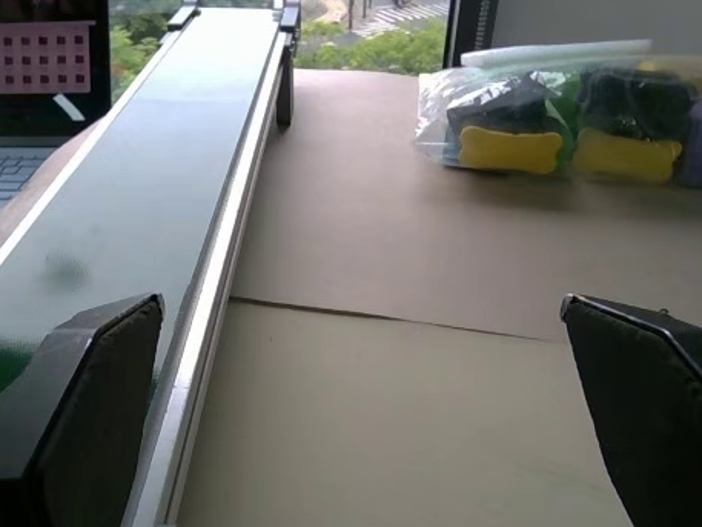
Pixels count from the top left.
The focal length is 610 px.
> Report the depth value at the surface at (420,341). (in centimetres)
30.1 cm
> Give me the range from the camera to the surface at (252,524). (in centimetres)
21.3 cm
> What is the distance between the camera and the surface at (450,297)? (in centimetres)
33.1 cm
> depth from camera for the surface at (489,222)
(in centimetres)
40.1 cm
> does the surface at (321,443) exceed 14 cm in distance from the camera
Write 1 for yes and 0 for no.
1
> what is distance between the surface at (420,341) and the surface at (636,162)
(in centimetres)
24.6 cm
